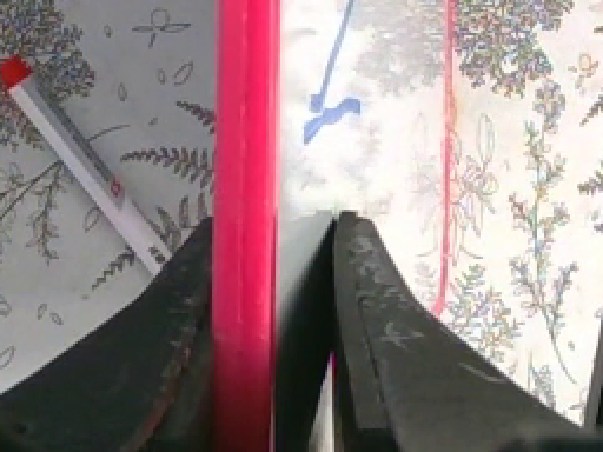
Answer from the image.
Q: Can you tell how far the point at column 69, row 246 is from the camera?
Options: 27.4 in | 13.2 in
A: 13.2 in
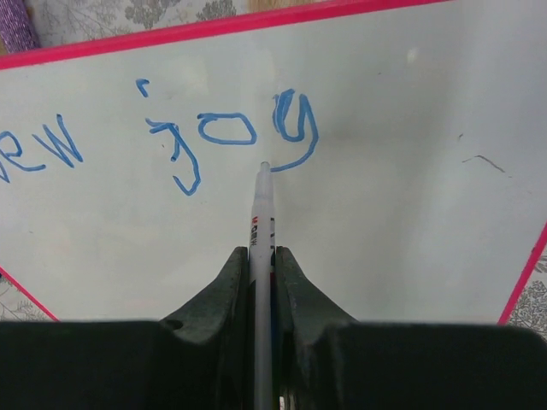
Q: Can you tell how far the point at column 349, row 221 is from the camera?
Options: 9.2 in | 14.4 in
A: 9.2 in
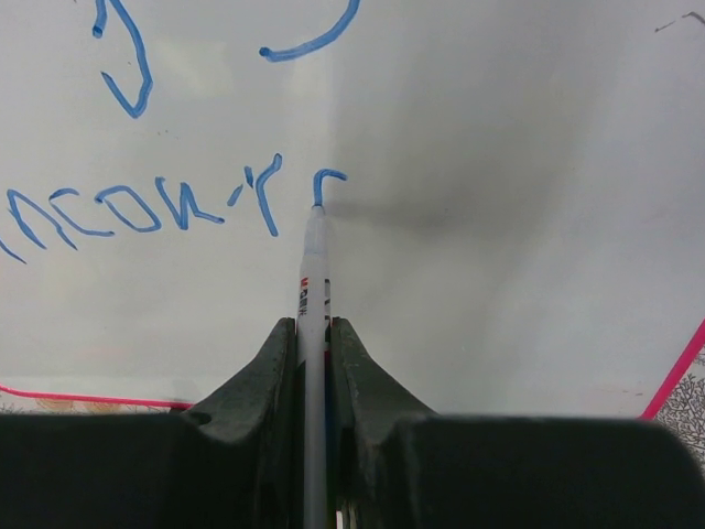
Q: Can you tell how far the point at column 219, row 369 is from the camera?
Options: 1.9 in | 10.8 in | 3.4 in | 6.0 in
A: 10.8 in
